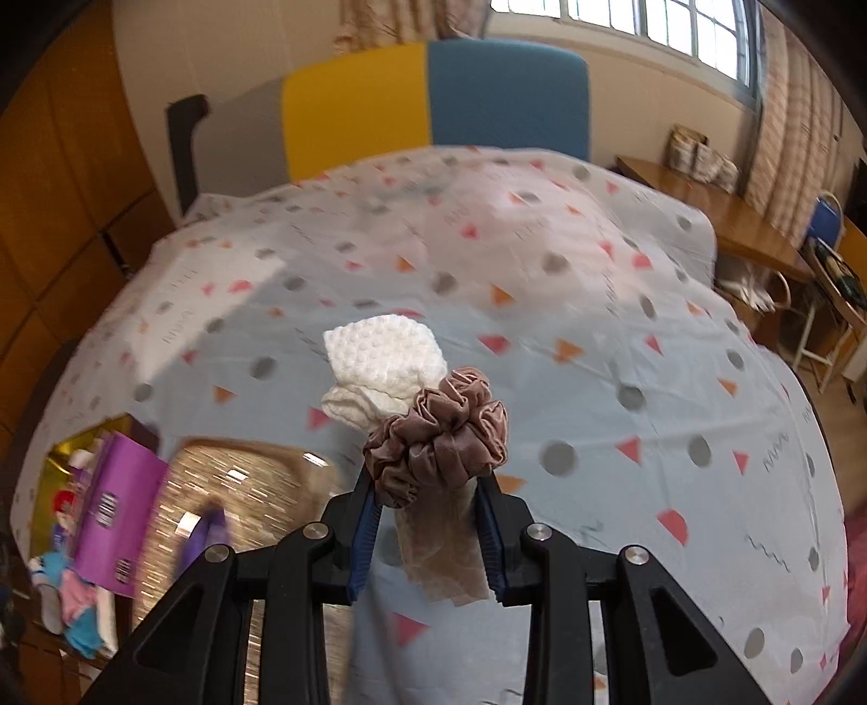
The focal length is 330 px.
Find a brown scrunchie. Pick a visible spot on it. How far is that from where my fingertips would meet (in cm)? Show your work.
Where the fingertips would meet: at (428, 470), depth ≈ 12.9 cm
Brown scrunchie: at (453, 434), depth ≈ 9.8 cm
Forward = object depth - fingertip depth = 9.8 - 12.9 = -3.1 cm
Right of the fingertips ≈ 0.7 cm
Down from the fingertips ≈ -2.0 cm
Straight-line distance = sqrt(forward^2 + right^2 + down^2) = sqrt((-3.1)^2 + 0.7^2 + (-2.0)^2) = 3.8 cm
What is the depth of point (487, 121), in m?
0.58
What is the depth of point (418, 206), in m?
0.51
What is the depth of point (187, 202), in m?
0.84
